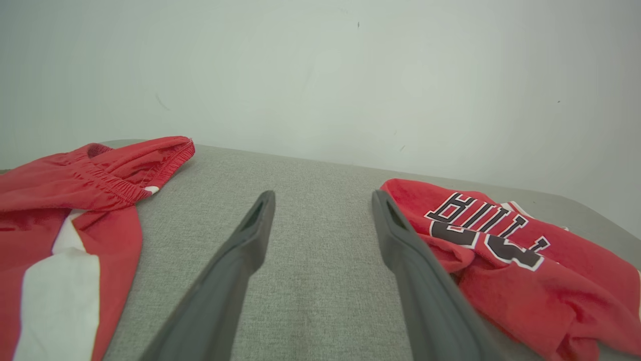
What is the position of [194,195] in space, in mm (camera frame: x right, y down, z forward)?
(-139, 25, 274)

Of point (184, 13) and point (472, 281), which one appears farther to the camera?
point (184, 13)

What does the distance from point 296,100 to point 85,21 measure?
430mm

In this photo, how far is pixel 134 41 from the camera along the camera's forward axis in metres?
0.467

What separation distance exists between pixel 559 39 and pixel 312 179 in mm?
672

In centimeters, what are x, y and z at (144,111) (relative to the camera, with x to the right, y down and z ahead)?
(-37.6, -13.5, 52.4)

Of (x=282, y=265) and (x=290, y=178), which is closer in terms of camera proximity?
(x=282, y=265)

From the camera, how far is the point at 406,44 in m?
0.512

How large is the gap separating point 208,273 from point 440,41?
619 millimetres

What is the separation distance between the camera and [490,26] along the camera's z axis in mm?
509

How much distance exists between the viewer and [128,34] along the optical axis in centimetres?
46.1

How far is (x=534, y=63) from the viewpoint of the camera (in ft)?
1.800

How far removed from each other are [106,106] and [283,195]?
493 millimetres

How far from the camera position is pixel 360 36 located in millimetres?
499

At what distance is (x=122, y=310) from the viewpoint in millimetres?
158

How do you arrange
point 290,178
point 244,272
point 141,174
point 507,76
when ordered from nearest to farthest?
1. point 244,272
2. point 141,174
3. point 290,178
4. point 507,76

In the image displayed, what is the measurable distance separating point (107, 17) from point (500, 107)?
87.4 centimetres

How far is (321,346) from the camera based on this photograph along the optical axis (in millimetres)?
159

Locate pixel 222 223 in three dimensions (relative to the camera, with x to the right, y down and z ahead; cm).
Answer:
(-9.4, 4.9, 24.1)

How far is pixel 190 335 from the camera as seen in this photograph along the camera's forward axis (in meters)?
0.053

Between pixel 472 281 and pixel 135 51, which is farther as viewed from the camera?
pixel 135 51

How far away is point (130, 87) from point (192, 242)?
1.532 feet

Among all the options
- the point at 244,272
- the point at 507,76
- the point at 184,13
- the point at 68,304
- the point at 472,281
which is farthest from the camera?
the point at 507,76
